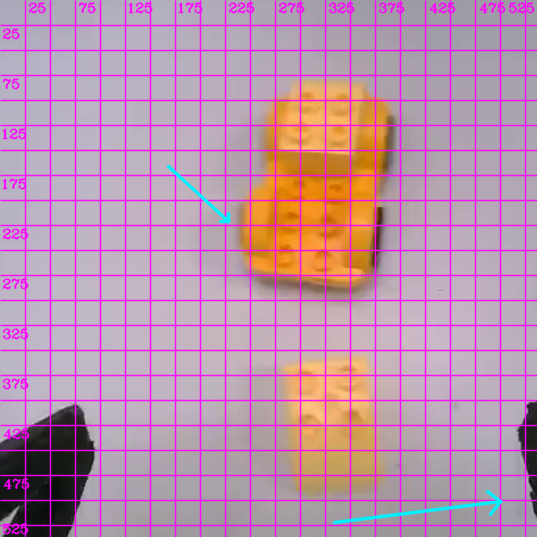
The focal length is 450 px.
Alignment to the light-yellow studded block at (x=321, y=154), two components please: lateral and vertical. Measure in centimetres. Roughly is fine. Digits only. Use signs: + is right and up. [1, 3]
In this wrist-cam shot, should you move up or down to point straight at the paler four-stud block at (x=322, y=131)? up
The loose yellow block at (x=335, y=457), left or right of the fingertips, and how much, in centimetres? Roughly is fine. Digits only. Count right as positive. 1
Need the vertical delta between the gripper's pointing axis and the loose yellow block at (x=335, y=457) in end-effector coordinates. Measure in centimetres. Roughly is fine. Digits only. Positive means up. -6
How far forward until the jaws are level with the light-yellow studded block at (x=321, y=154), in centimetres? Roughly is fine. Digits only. 12
